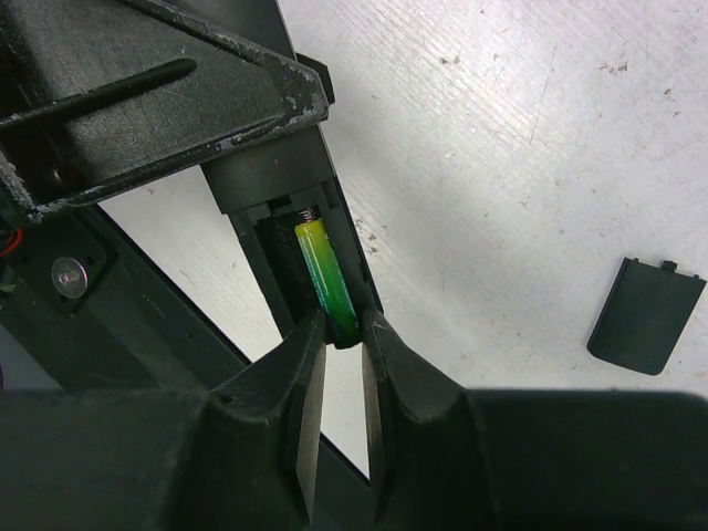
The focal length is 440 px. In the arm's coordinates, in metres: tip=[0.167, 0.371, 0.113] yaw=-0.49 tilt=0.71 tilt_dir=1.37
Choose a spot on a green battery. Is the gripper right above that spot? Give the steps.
Green battery: pixel (323, 273)
Where the gripper would land: (343, 318)
Error right in the image ≈ -0.004 m
Error up in the image ≈ 0.017 m
Image right, in the arm's axes = (cos(yaw), sin(yaw)) = (cos(-0.49), sin(-0.49)) = (0.882, -0.471)
Image up, in the arm's axes = (-sin(yaw), cos(yaw)) = (0.471, 0.882)
Move = error right · image right + error up · image up = -0.004 · (0.882, -0.471) + 0.017 · (0.471, 0.882) = (0.004, 0.017) m
New position = tip + move = (0.167, 0.371) + (0.004, 0.017) = (0.171, 0.388) m
Distance to move = √(0.004² + 0.017²) = 0.017 m
Lined up (within 0.02 m)? 0.017 < 0.02, so yes
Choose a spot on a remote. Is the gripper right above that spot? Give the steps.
Remote: pixel (277, 177)
Where the gripper would land: (343, 318)
Error right in the image ≈ -0.016 m
Error up in the image ≈ 0.048 m
Image right, in the arm's axes = (cos(yaw), sin(yaw)) = (cos(-0.49), sin(-0.49)) = (0.882, -0.471)
Image up, in the arm's axes = (-sin(yaw), cos(yaw)) = (0.471, 0.882)
Move = error right · image right + error up · image up = -0.016 · (0.882, -0.471) + 0.048 · (0.471, 0.882) = (0.008, 0.050) m
New position = tip + move = (0.167, 0.371) + (0.008, 0.050) = (0.175, 0.421) m
Distance to move = √(0.008² + 0.050²) = 0.051 m
Lined up (within 0.02 m)? 0.051 ≥ 0.02, so no
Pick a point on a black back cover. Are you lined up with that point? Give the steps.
Black back cover: pixel (645, 315)
Where the gripper would land: (343, 318)
Error right in the image ≈ 0.135 m
Error up in the image ≈ -0.021 m
Image right, in the arm's axes = (cos(yaw), sin(yaw)) = (cos(-0.49), sin(-0.49)) = (0.882, -0.471)
Image up, in the arm's axes = (-sin(yaw), cos(yaw)) = (0.471, 0.882)
Move = error right · image right + error up · image up = 0.135 · (0.882, -0.471) + (-0.021) · (0.471, 0.882) = (0.109, -0.082) m
New position = tip + move = (0.167, 0.371) + (0.109, -0.082) = (0.276, 0.289) m
Distance to move = √(0.109² + (-0.082)²) = 0.136 m
Lined up (within 0.02 m)? 0.136 ≥ 0.02, so no
